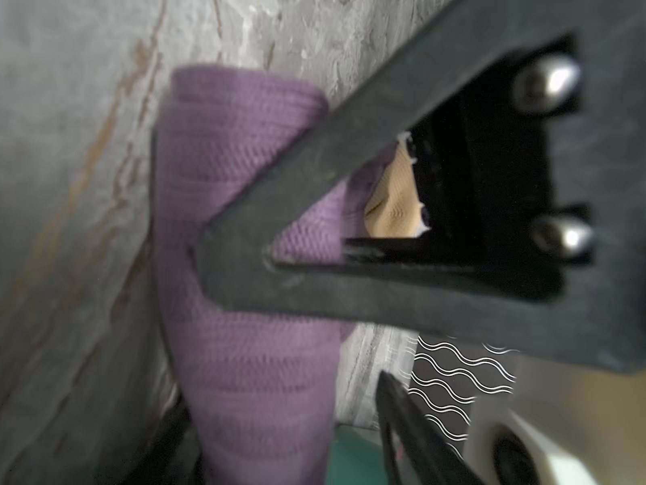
Give the depth of the surface at (111, 270) relative to the camera. Measure in metres. Around 0.056 metres.
Give the depth of the surface at (374, 35) relative to the camera. Measure in metres. Around 0.151 metres.
Give the depth of the surface at (402, 416) relative to the camera. Measure in metres. Around 0.078 metres.
Give the depth of the surface at (262, 58) relative to the camera. Measure in metres. Around 0.083 metres.
